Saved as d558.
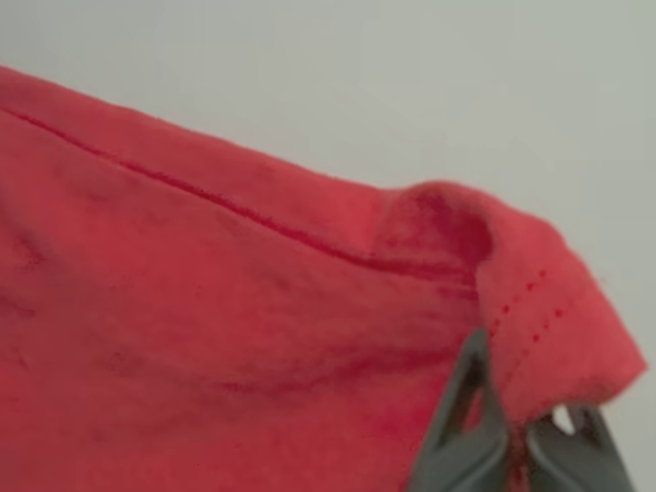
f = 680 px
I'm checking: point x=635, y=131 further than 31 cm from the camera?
no
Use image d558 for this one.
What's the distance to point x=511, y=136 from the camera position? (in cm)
The camera is 25.2 cm from point x=511, y=136.
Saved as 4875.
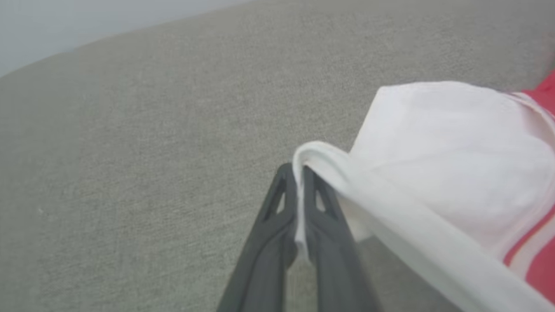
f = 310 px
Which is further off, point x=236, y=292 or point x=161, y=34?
Point x=161, y=34.
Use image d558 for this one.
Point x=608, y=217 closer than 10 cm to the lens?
no
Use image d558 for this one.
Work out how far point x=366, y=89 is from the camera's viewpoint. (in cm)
That's 27.1 cm.
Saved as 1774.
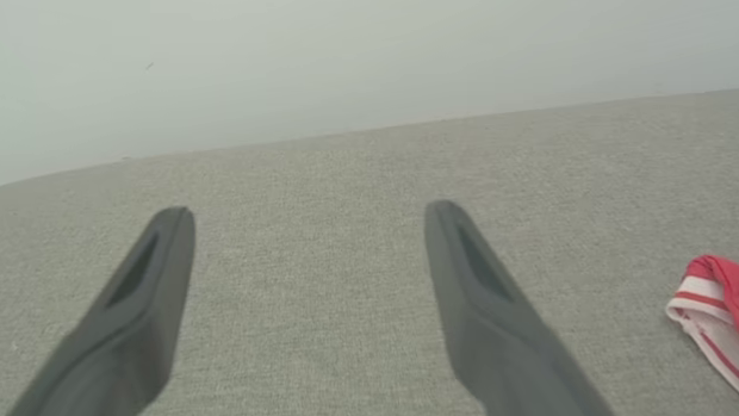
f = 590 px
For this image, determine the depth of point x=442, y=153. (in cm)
About 44.4 cm.
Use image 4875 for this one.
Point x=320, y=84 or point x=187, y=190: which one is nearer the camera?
Point x=187, y=190 is closest.
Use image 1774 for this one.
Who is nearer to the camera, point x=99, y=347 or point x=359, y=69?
The nearer one is point x=99, y=347.
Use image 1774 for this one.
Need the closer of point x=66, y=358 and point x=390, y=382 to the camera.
That's point x=66, y=358.
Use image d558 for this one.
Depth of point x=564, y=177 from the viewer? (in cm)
The camera is 24.6 cm from point x=564, y=177.
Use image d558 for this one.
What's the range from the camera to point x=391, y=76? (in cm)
Estimated at 26.7 cm.
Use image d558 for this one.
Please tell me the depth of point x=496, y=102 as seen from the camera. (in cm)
25.4 cm, roughly.
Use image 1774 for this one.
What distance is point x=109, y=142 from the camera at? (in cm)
Roughly 70.9 cm from the viewpoint.
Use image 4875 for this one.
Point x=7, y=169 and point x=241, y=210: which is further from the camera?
Point x=7, y=169 is further.
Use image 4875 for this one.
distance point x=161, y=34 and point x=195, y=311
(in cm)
Best guess: 30.1 cm.
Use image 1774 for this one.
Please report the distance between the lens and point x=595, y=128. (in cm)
About 45.4 cm.
